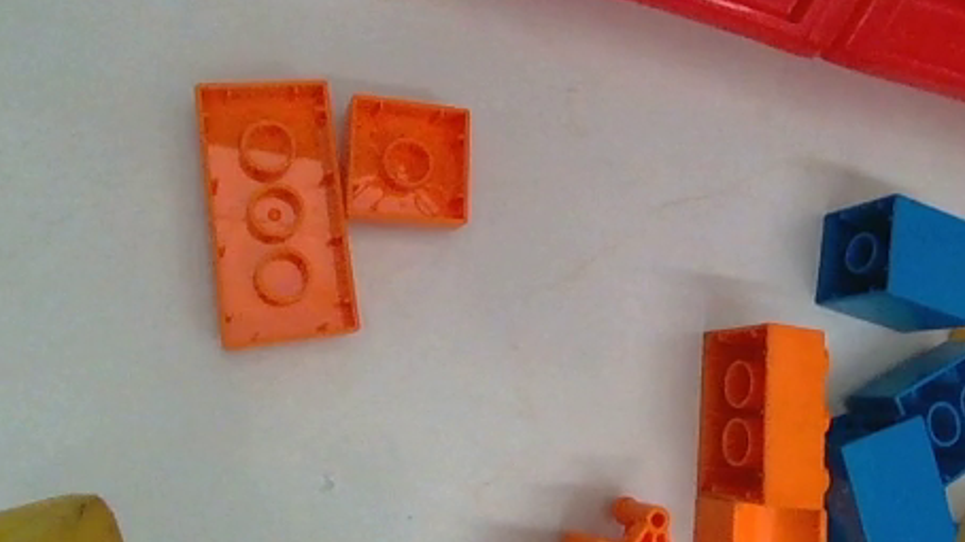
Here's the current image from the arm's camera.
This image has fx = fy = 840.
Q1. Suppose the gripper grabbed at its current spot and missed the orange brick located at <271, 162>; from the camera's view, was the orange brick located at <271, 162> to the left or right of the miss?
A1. left

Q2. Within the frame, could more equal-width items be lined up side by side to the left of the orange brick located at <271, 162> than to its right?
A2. no

